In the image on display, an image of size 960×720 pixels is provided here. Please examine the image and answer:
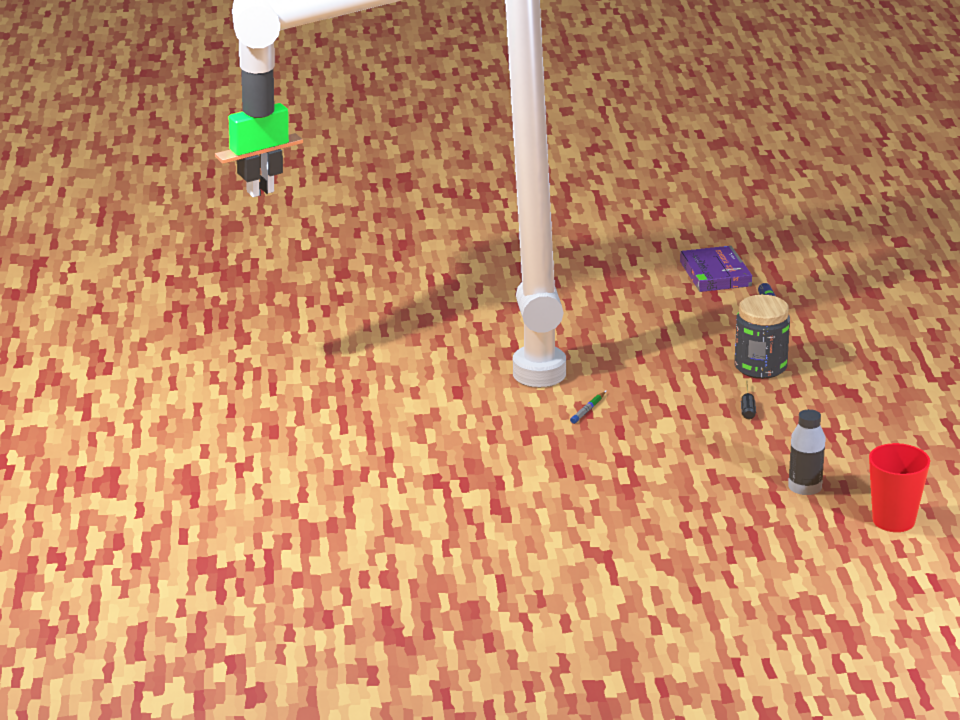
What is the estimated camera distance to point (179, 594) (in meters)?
2.95

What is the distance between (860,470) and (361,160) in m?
1.29

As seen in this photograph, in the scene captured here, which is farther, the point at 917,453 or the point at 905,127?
the point at 905,127

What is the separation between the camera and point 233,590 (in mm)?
2961

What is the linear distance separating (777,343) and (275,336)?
2.524 feet

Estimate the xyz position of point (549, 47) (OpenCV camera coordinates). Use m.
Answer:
(0.138, -0.621, 4.586)

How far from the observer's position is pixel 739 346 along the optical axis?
3413 millimetres

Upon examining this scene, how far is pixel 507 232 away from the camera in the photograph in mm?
3861

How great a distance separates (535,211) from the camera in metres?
3.28

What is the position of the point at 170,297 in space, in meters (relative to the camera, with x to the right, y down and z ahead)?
(-0.492, -0.099, 3.670)

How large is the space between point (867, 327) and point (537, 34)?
0.77m

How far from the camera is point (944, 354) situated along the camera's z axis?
3480 millimetres

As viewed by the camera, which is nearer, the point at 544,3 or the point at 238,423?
the point at 238,423

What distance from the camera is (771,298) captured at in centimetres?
341.9

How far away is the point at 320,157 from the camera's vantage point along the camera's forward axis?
413.5 cm

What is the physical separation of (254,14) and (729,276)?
0.98m

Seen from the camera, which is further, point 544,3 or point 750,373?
point 544,3
